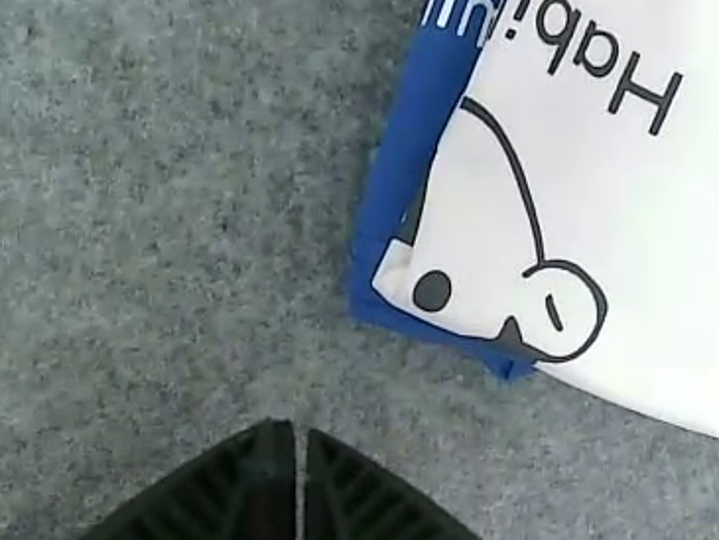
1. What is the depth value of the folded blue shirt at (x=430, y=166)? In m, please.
0.235 m.
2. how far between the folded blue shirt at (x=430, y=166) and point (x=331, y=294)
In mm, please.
My estimate is 51 mm.
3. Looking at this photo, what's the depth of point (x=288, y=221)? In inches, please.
Depth: 10.1 in.
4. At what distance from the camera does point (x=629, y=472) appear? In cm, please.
29.0 cm.
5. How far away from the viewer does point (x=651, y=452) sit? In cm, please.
29.2 cm or so.
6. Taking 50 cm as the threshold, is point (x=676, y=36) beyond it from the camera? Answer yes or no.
No.
